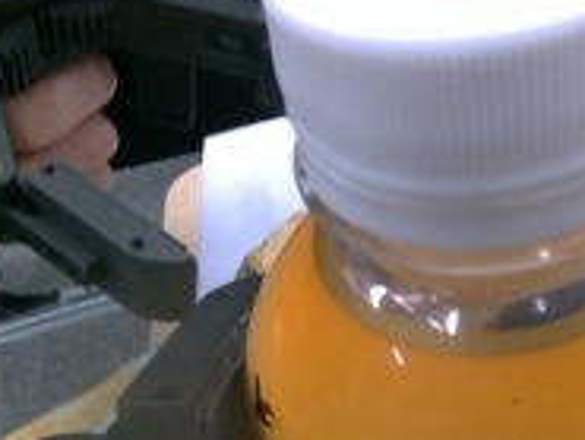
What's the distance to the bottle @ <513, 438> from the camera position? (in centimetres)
~6.0 centimetres
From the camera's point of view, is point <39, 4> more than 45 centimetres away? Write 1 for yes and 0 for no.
0
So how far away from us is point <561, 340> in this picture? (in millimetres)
~59 millimetres
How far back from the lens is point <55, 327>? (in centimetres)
~143.2 centimetres
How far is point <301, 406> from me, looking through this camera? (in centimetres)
~7.2 centimetres
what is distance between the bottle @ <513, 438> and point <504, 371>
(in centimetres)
~0.6 centimetres
